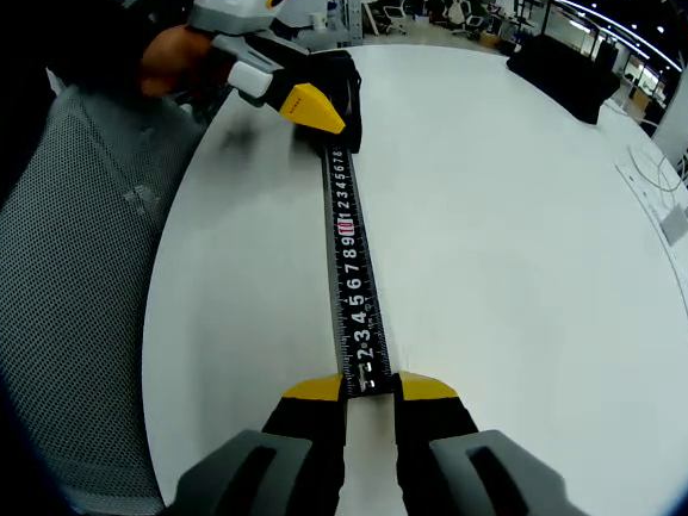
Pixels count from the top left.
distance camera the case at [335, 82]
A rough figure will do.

16 cm.

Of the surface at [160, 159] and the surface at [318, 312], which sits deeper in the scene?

The surface at [160, 159].

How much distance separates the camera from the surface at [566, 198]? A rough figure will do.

17 cm.

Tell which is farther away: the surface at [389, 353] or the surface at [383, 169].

The surface at [383, 169].

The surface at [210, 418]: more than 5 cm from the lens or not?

Yep.

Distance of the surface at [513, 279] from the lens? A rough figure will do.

14 cm.

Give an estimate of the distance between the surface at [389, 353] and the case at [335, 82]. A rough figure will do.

20 cm.

